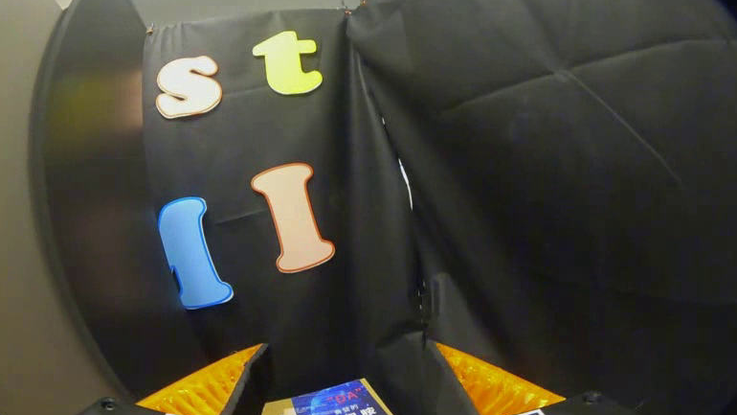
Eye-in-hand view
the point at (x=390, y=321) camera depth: 0.836 m
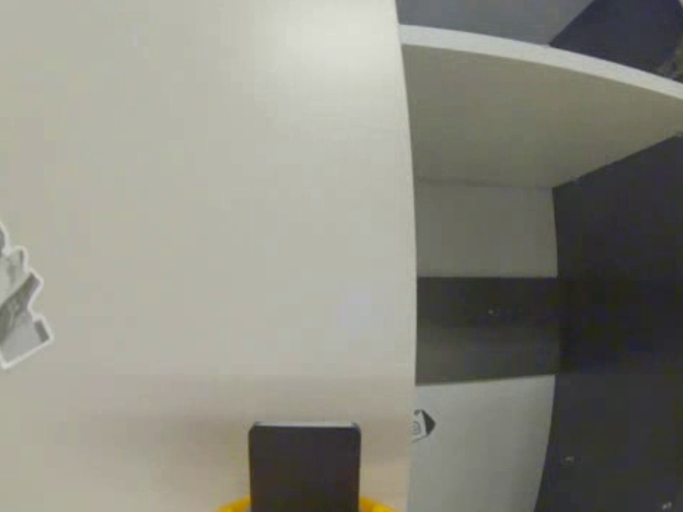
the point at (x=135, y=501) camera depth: 0.144 m
